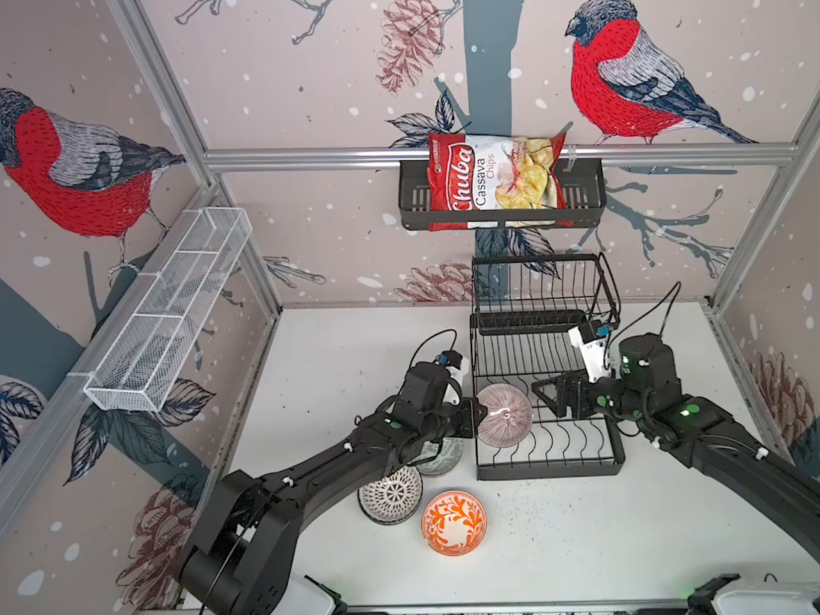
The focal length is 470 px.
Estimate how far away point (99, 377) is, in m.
0.651
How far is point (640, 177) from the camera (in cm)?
102.4
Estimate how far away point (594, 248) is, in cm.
116.6
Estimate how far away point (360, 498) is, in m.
0.817
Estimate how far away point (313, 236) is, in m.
1.111
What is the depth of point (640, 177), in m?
1.026
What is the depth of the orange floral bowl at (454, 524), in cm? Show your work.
True span ≈ 12.2 cm
Opposite edges: (429, 500), (478, 549)
Span in the image = √((478 - 429)² + (549 - 500)²) = 69 px
Depth = focal length · true span / span in the image = 470 · 12.2 / 69 = 83.1 cm
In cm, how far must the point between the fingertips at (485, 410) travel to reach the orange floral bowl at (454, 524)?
21.8
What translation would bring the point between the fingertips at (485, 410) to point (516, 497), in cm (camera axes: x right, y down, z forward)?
6.0, 17.1, 2.9
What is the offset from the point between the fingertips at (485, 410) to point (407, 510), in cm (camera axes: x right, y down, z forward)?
-14.2, 17.2, -3.9
